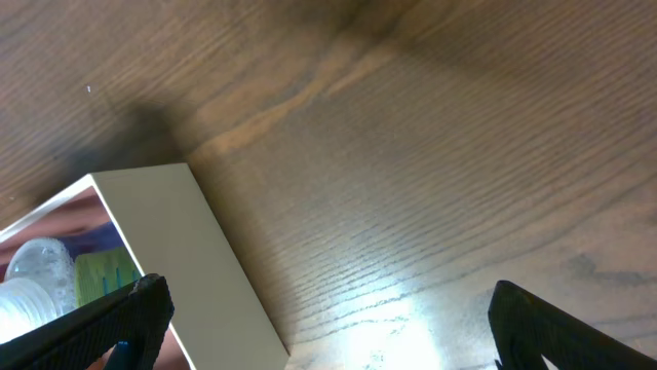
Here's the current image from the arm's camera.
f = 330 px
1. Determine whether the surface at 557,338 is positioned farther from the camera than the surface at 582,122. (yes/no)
no
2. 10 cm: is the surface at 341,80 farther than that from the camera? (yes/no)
yes
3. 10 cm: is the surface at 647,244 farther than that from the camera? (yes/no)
yes
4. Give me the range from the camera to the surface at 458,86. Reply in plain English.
I'd estimate 22.8 cm.
